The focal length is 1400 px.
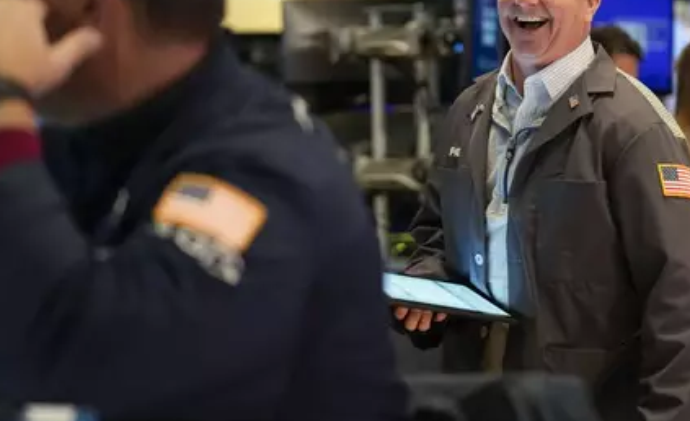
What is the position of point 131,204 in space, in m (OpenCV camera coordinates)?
(-0.18, 0.00, 1.21)

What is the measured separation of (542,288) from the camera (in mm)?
2478

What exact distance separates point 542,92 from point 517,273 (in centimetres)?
34

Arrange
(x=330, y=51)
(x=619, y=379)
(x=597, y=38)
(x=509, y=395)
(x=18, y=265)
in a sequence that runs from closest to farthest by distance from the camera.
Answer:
(x=18, y=265) → (x=509, y=395) → (x=619, y=379) → (x=597, y=38) → (x=330, y=51)

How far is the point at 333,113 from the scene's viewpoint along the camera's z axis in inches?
232

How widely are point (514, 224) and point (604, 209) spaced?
6.5 inches

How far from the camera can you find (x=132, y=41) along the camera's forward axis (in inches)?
47.0

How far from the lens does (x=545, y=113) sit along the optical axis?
2.53 meters

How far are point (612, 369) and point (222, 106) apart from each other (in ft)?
4.74

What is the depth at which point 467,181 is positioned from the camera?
263cm

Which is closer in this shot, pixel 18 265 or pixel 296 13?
pixel 18 265

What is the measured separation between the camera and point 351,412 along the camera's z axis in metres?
1.22

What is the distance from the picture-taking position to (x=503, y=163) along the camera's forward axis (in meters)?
2.61

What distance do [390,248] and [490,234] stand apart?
225 cm

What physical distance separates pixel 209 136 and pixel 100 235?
13 cm

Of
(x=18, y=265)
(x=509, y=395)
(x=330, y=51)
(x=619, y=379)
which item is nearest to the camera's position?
(x=18, y=265)

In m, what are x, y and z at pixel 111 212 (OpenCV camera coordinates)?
(-0.20, 0.00, 1.24)

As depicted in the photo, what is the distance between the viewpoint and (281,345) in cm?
113

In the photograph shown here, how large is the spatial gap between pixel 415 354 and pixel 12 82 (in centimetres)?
288

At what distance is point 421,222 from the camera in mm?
2814

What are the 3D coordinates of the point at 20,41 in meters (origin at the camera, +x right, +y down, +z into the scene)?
(-0.26, -0.14, 1.15)

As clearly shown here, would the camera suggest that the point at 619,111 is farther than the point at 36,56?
Yes

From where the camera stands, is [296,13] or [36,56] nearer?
[36,56]
